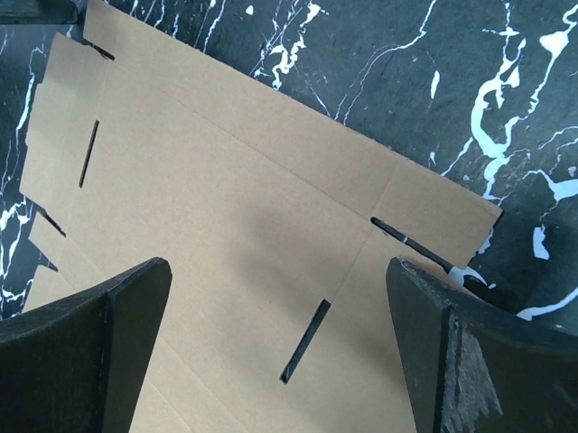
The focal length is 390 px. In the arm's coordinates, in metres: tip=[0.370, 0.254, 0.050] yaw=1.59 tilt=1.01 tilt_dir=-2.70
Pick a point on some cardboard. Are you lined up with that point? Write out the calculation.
Cardboard: pixel (235, 187)
Going straight down, the gripper lands at: (317, 259)
Gap right in the image ~ -0.046 m
Gap up in the image ~ 0.036 m
Image right, in the arm's axes = (cos(yaw), sin(yaw)) = (cos(1.59), sin(1.59)) = (-0.019, 1.000)
Image up, in the arm's axes = (-sin(yaw), cos(yaw)) = (-1.000, -0.019)
Move = gap right * image right + gap up * image up = -0.046 * (-0.019, 1.000) + 0.036 * (-1.000, -0.019) = (-0.035, -0.047) m
New position = tip + move = (0.370, 0.254) + (-0.035, -0.047) = (0.335, 0.207) m
Length of the move = sqrt((-0.035)**2 + (-0.047)**2) = 0.059 m
Lined up (within 0.02 m)? 0.059 >= 0.02, so no
